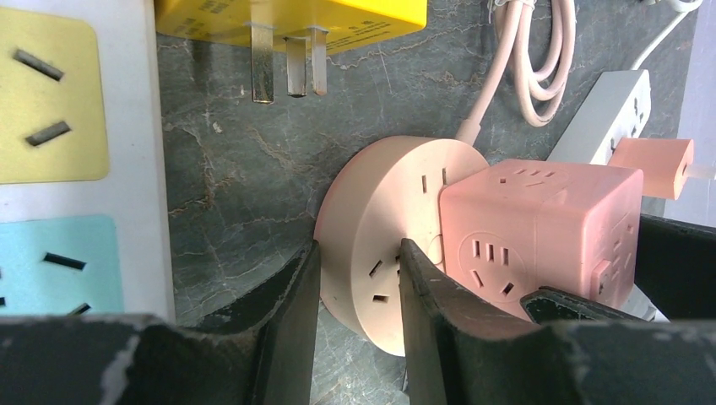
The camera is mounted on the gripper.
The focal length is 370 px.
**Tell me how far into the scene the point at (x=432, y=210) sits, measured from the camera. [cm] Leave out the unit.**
15.6

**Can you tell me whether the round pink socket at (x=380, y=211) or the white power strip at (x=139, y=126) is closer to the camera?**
white power strip

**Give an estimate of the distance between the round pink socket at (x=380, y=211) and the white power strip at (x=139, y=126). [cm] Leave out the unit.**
8.3

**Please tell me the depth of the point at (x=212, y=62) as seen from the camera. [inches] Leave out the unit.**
4.7

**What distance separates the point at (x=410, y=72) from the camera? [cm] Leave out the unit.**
17.5

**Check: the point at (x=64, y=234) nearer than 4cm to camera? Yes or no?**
no

